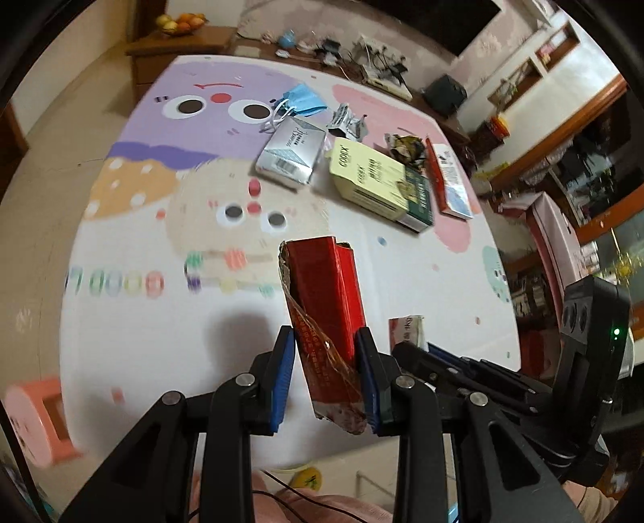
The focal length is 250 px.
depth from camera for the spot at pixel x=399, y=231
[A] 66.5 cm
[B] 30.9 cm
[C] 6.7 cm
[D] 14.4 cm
B
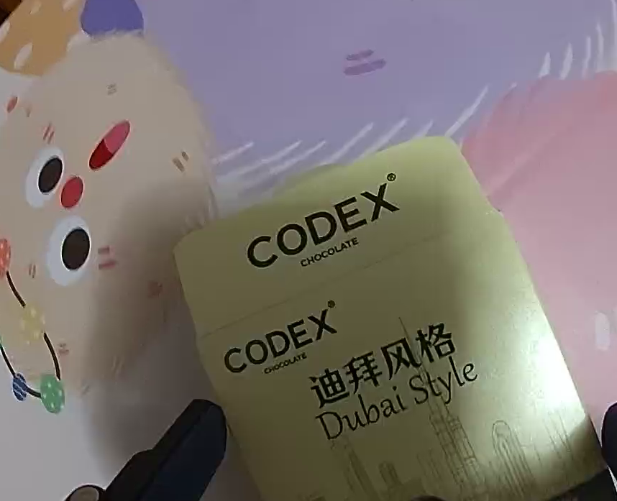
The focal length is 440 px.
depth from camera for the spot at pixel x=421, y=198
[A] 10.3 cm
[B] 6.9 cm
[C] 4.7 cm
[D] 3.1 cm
A
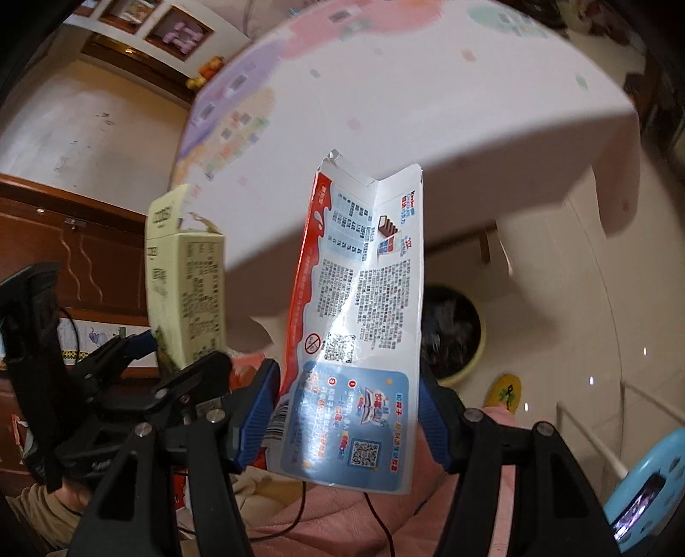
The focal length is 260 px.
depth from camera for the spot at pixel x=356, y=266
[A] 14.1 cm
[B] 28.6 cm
A
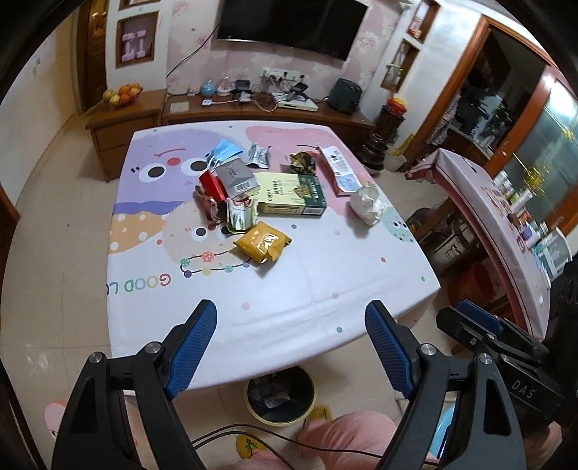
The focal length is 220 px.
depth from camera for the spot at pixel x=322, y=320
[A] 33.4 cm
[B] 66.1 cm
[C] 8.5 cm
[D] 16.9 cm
A
